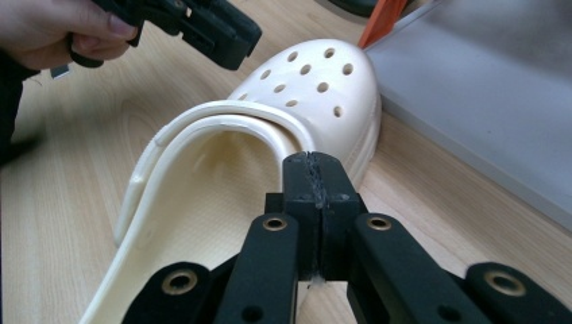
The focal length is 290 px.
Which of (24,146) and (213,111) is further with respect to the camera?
(24,146)

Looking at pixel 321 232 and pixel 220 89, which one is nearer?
pixel 321 232

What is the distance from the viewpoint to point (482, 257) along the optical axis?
0.165 metres

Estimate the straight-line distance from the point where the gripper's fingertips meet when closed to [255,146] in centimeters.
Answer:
7.2

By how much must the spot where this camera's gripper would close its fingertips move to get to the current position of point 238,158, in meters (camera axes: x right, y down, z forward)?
(-0.039, -0.008, 0.073)

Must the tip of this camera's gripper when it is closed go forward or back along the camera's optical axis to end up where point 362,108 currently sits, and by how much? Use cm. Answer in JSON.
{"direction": "forward", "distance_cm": 6.0}

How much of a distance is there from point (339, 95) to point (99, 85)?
288 mm

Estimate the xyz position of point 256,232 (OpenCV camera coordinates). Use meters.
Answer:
(-0.007, 0.017, 0.069)

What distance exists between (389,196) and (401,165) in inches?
1.05

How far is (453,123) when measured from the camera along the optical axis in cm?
20.9

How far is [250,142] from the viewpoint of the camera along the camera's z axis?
6.94 inches

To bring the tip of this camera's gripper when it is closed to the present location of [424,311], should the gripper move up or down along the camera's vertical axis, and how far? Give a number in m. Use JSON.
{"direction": "down", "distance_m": 0.018}

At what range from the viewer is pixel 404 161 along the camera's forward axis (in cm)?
20.8

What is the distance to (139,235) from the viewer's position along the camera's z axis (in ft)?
0.572

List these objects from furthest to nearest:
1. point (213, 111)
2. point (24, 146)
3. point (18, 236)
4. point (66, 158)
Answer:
point (24, 146), point (66, 158), point (18, 236), point (213, 111)

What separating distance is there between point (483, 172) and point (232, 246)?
0.171m

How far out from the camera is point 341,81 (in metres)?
0.176

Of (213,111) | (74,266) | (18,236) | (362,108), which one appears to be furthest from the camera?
(18,236)

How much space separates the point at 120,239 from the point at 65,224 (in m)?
0.065

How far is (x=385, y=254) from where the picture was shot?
0.061 meters

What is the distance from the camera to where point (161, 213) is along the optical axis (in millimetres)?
176

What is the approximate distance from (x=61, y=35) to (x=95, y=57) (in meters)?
0.024

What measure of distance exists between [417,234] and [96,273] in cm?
21.3

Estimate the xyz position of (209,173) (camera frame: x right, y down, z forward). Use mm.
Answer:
(-48, 7, 186)

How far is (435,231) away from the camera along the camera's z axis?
0.177 metres

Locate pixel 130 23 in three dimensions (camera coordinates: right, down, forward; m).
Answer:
(-0.103, -0.091, 0.193)

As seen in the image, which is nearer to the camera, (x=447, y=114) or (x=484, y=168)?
(x=484, y=168)
